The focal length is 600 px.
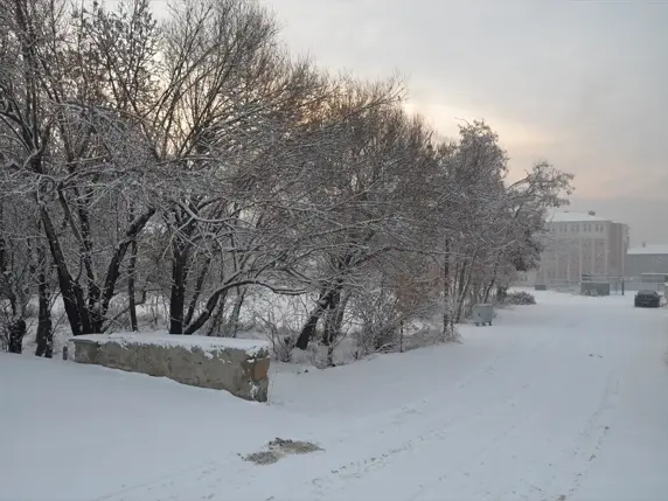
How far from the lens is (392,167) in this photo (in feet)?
47.0

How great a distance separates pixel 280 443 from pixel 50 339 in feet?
26.5

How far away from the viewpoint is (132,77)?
1039 centimetres

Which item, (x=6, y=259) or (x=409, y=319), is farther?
(x=409, y=319)

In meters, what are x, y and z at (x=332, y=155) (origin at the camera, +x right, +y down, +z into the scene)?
(-0.04, -2.01, 12.71)

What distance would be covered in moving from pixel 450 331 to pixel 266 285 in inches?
340

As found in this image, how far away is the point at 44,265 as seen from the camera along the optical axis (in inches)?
473

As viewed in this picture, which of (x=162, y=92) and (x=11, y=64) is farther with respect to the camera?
(x=162, y=92)

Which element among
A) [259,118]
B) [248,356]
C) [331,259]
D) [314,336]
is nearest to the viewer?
[248,356]

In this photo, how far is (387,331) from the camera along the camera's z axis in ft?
52.2

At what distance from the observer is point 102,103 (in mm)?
9593

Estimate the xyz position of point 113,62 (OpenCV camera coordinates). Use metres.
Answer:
(-3.72, -3.18, 10.00)

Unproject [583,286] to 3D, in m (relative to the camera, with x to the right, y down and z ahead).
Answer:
(23.50, 3.41, 56.74)

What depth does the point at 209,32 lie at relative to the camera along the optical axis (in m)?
11.5

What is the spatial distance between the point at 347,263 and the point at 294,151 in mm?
3973

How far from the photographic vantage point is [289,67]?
1336cm

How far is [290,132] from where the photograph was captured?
1131cm

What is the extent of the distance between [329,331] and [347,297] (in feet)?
3.48

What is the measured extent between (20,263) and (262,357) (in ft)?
21.9

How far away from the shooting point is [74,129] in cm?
995

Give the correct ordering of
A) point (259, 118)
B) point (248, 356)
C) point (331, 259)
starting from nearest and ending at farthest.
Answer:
point (248, 356) < point (259, 118) < point (331, 259)

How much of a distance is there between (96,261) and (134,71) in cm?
394
